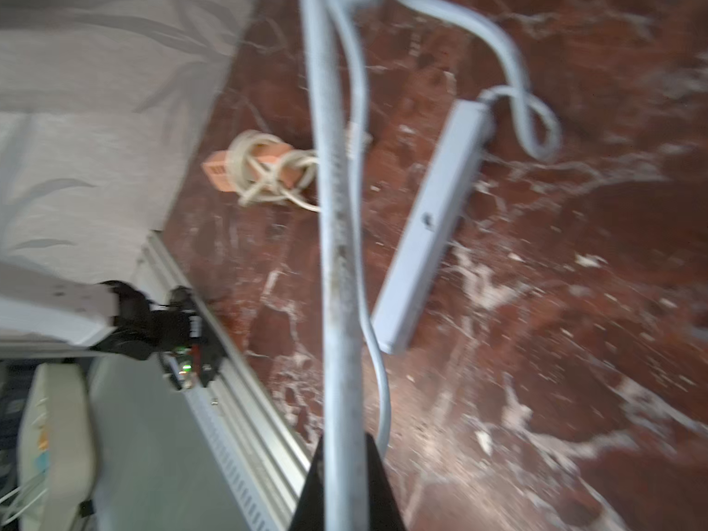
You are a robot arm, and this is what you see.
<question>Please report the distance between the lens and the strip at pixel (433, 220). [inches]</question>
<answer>11.2 in from the camera.</answer>
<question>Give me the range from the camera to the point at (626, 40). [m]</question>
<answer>Looks like 0.262 m.</answer>
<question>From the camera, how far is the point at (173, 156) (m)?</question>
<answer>Approximately 0.684 m.</answer>
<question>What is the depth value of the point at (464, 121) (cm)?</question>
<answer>Approximately 28.5 cm.</answer>
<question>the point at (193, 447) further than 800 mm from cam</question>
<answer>no</answer>
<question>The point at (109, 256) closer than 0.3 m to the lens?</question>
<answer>no</answer>
